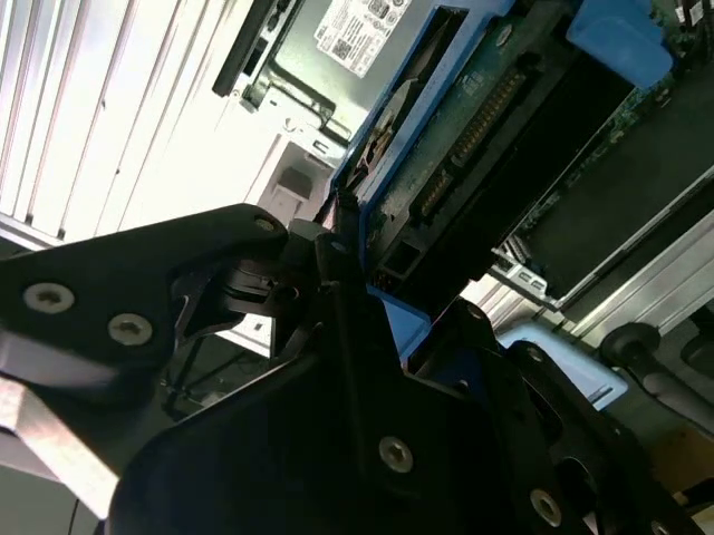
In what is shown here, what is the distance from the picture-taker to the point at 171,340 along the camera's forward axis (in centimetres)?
6.9

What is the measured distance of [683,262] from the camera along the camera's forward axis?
566 millimetres

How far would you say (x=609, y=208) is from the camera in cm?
40.9

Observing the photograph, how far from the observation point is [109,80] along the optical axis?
0.465 m

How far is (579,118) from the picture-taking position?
0.337 feet

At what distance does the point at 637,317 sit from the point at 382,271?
62.7 centimetres

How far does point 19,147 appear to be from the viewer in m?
0.505

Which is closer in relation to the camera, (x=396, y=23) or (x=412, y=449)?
(x=412, y=449)

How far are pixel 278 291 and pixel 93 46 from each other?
478mm

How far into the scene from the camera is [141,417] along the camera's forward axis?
0.066m

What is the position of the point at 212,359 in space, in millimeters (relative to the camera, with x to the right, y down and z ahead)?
(-535, 354, 1662)

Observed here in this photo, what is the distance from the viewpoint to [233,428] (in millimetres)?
64

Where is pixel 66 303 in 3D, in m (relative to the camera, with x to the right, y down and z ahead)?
(-0.044, 0.006, 0.066)

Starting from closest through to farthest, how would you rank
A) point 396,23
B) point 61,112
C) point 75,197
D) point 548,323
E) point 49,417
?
point 49,417
point 396,23
point 61,112
point 75,197
point 548,323

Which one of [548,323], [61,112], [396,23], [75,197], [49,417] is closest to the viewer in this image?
[49,417]

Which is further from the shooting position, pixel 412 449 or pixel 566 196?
pixel 566 196

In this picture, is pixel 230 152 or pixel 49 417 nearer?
pixel 49 417

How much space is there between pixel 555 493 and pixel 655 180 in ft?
1.290

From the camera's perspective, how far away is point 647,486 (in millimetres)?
89

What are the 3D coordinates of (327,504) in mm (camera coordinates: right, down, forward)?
(-4, 33, 60)

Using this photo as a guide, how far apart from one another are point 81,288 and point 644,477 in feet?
0.372

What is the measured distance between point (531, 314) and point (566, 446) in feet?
1.816

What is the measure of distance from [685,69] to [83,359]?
543 mm
